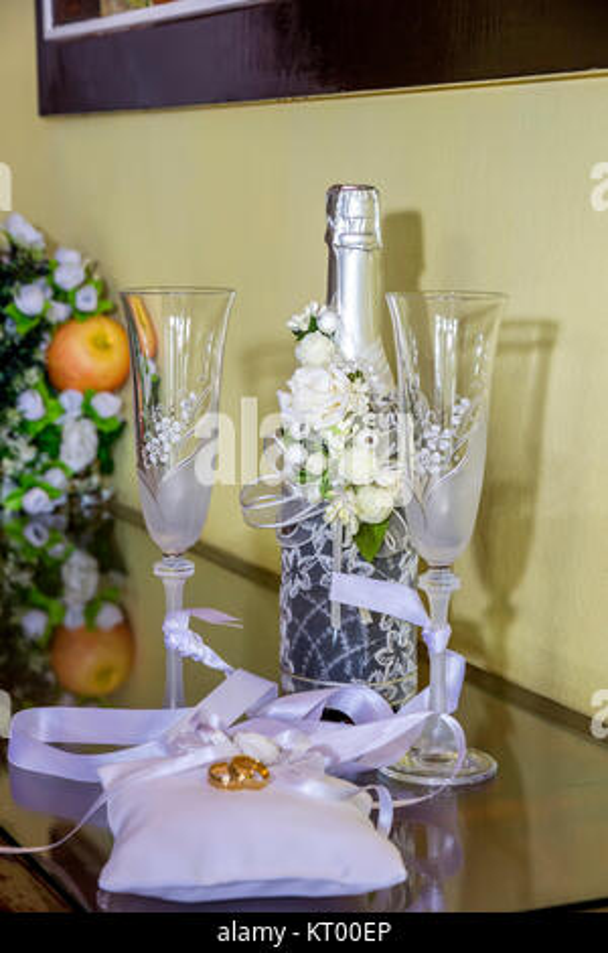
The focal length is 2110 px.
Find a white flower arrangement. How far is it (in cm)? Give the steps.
Pixel: (339, 432)
Endpoints: (307, 307), (371, 558)
Size in pixels = √((371 − 307)² + (558 − 307)²) = 259 px
Actual size ≈ 14.8 cm
Depth = focal length × actual size / size in pixels = 2110 × 14.8 / 259 = 120.6 cm
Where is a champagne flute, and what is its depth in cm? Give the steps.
Pixel: (444, 479)
Endpoints: (440, 783), (444, 292)
Size in pixels = √((444 − 440)² + (783 − 292)²) = 491 px
Actual size ≈ 26.7 cm
Depth = focal length × actual size / size in pixels = 2110 × 26.7 / 491 = 114.7 cm
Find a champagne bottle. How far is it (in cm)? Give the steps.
Pixel: (317, 554)
Endpoints: (345, 680), (357, 185)
Size in pixels = √((357 − 345)² + (680 − 185)²) = 495 px
Actual size ≈ 29.3 cm
Depth = focal length × actual size / size in pixels = 2110 × 29.3 / 495 = 124.9 cm
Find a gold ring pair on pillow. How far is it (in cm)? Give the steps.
Pixel: (238, 773)
Endpoints: (207, 775), (268, 773)
Size in pixels = √((268 − 207)² + (775 − 773)²) = 61 px
Actual size ≈ 3.1 cm
Depth = focal length × actual size / size in pixels = 2110 × 3.1 / 61 = 107.2 cm
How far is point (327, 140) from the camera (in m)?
1.50
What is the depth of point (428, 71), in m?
1.34
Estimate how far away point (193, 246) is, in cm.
172.6
